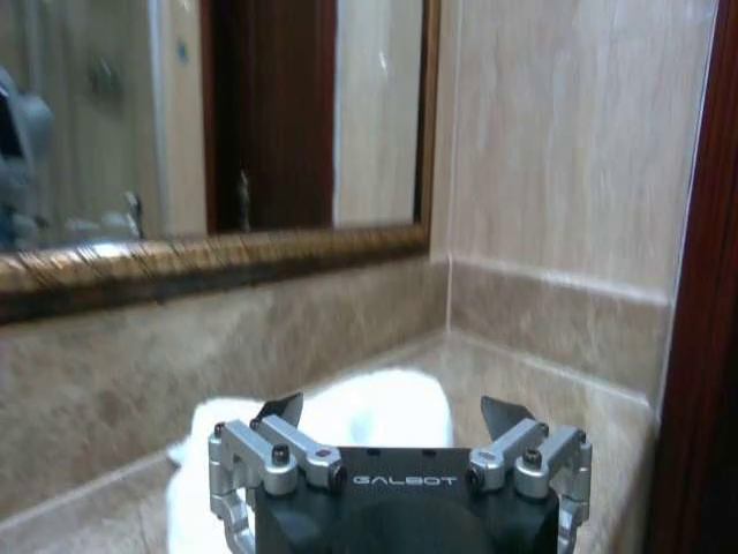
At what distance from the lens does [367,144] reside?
2.951ft

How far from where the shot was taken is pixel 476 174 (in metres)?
0.73

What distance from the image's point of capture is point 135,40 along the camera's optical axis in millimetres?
1806

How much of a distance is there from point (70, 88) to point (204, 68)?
83.2 centimetres

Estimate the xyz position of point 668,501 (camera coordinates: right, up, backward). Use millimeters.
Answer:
(426, -235, -537)

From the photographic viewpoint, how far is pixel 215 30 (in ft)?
4.45

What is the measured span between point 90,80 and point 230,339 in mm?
2147

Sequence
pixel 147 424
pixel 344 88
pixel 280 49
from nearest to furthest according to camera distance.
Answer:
pixel 147 424, pixel 344 88, pixel 280 49

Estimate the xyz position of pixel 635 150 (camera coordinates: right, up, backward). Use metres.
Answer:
(0.392, 0.147, -0.554)

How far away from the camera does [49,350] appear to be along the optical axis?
1.066 ft

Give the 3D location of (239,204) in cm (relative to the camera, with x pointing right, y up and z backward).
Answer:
(-50.1, 22.1, -143.0)

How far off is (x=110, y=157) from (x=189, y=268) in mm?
2130

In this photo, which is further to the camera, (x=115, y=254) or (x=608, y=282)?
(x=608, y=282)

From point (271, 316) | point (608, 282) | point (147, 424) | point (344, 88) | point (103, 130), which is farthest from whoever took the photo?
point (103, 130)

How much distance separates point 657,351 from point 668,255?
104mm

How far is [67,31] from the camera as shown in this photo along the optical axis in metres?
1.55

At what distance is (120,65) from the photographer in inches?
77.74

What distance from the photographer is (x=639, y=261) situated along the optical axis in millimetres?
557

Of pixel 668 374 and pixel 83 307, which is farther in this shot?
pixel 668 374

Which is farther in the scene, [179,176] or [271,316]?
[179,176]

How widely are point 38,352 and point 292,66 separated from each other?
1023mm

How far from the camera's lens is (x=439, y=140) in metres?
0.71

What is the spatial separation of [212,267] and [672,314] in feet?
2.00
